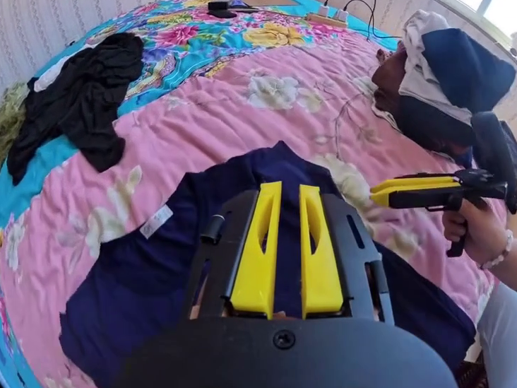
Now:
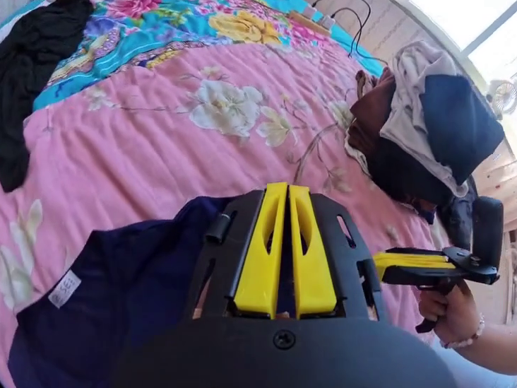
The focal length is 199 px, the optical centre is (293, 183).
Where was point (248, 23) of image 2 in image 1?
[275, 32]
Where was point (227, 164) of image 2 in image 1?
[280, 128]
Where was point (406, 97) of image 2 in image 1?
[414, 58]
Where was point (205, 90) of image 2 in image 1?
[254, 84]
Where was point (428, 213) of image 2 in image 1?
[461, 156]
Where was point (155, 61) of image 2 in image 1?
[211, 72]
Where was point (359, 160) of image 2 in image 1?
[387, 119]
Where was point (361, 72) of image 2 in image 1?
[380, 50]
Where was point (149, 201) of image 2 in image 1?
[225, 155]
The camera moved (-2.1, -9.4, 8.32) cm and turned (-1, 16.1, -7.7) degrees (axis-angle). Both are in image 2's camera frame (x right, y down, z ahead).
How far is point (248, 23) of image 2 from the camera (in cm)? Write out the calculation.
In image 1: (275, 32)
Lens distortion: too large to triangulate
Estimated depth ≈ 48.2 cm
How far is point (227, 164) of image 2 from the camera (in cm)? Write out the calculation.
In image 1: (280, 128)
Lens distortion: small
With the camera's turn undone = (280, 128) rotated by (1, -16.1, 7.7) degrees = (230, 116)
Parallax in y = 116 - 164 = -48 px
Pixels from centre = 116 - 183 = -67 px
Depth = (focal length · move down - pixels from centre · move ahead) / parallax = (199 · (-9.4) - (-67) · 8.32) / (-48) = (-1870.6 - (-557.44)) / (-48) = -1313.16 / (-48) = 27.4 cm
